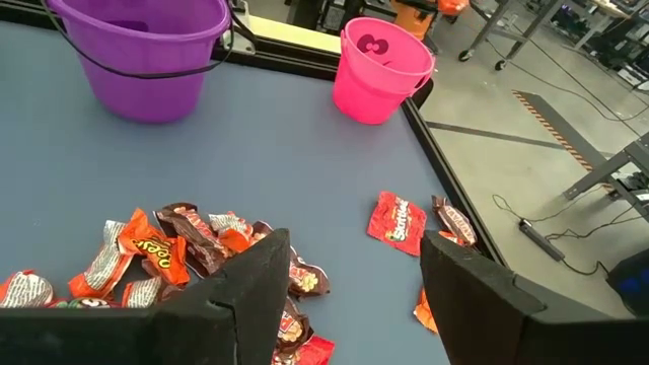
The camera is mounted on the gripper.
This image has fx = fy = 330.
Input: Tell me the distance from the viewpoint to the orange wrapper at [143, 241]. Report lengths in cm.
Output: 26.8
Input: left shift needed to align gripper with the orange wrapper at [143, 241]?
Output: Yes
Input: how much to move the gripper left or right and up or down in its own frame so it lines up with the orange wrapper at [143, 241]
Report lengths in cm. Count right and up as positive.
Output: -16.2, -8.2
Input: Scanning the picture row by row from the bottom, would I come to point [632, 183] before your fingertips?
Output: No
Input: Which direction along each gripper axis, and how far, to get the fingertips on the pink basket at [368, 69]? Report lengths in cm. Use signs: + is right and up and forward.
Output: 4.7, 4.6, 39.5
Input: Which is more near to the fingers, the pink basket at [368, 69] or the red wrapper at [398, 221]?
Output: red wrapper
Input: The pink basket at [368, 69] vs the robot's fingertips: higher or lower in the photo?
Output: Higher
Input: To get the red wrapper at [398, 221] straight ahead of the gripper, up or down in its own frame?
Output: down
